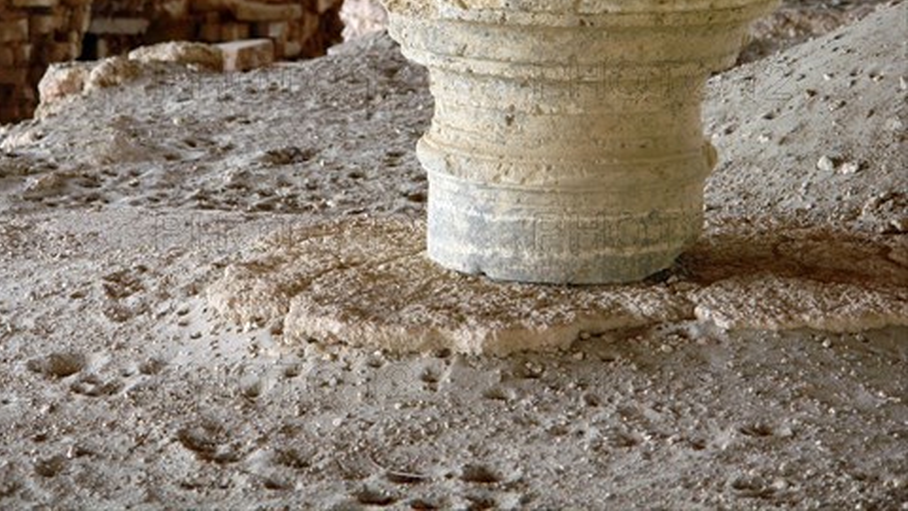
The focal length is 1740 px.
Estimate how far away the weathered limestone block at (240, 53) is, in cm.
860.9
